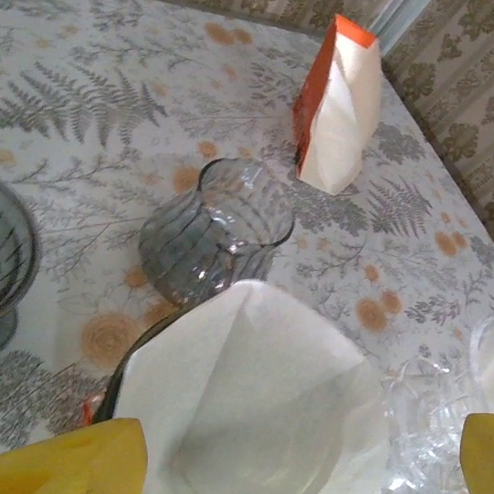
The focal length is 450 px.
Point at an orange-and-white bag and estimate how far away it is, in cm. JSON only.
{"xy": [338, 103], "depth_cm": 46.1}
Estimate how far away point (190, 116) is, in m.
0.463
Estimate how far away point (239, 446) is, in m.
0.196
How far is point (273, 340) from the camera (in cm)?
18.2
